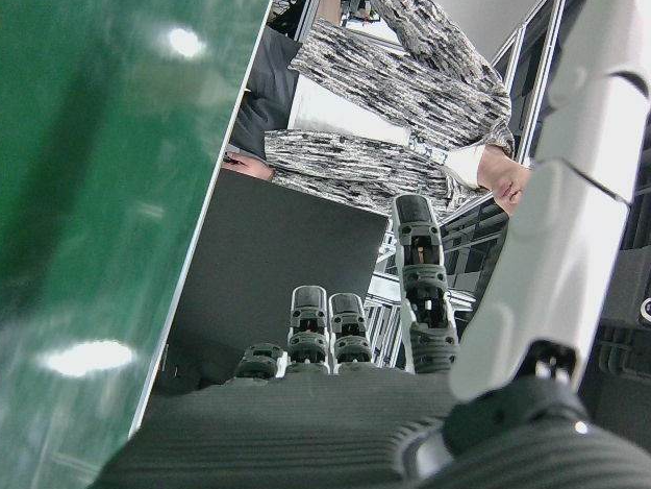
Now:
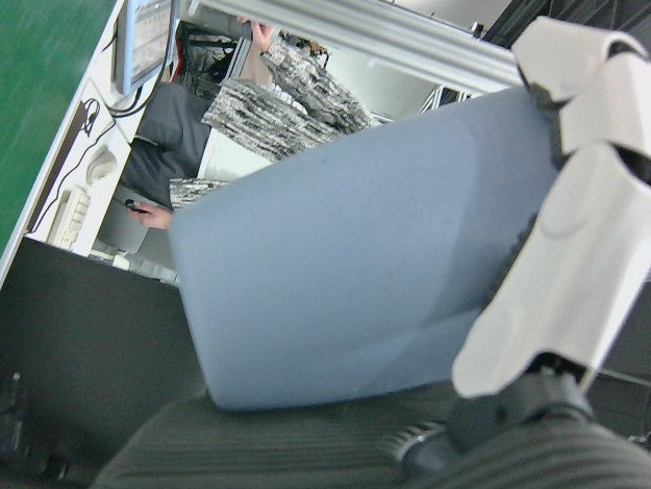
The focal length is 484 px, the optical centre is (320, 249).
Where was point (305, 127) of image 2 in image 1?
[398, 69]
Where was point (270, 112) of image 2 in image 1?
[360, 54]
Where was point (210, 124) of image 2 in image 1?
[298, 70]
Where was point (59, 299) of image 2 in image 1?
[206, 221]
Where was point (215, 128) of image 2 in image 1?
[302, 74]
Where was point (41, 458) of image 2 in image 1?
[189, 382]
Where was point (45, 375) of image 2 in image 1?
[192, 299]
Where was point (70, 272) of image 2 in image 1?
[216, 192]
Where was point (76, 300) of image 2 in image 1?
[223, 222]
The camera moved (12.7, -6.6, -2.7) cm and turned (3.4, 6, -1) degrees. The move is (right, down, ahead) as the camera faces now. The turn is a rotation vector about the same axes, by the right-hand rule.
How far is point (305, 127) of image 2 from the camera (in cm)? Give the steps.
Same point in image 1: (398, 69)
Lens distortion: small
With the camera's turn undone = (398, 69) rotated by (-3.4, -6, 1) degrees = (348, 104)
Shift in x = 348 − 305 = 43 px
Pixels from centre = 348 − 320 = 28 px
Depth = (focal length × move right − pixels from centre × move ahead) / shift = (484 × 12.7 − 28 × (-2.7)) / 43 = (6146.8 − (-75.6)) / 43 = 6222.4 / 43 = 144.7 cm
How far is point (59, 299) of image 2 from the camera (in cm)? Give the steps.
Same point in image 1: (206, 221)
Lens distortion: small
With the camera's turn undone = (206, 221) rotated by (-3.4, -6, 1) degrees = (151, 247)
Shift in x = 151 − 59 = 92 px
Pixels from centre = 151 − 320 = -169 px
Depth = (focal length × move right − pixels from centre × move ahead) / shift = (484 × 12.7 − (-169) × (-2.7)) / 92 = (6146.8 − 456.3) / 92 = 5690.5 / 92 = 61.9 cm
